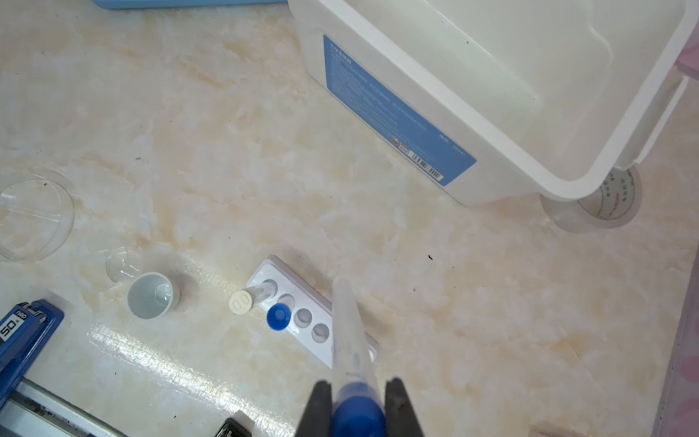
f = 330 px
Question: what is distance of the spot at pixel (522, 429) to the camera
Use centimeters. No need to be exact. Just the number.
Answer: 38

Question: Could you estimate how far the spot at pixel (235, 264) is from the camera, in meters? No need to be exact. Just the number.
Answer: 0.38

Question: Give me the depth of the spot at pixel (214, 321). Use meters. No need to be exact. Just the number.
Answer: 0.37

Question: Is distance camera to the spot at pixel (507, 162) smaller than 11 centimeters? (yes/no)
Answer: no

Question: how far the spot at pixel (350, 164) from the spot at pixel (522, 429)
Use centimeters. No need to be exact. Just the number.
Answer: 35

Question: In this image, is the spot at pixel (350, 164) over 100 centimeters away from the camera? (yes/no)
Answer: no

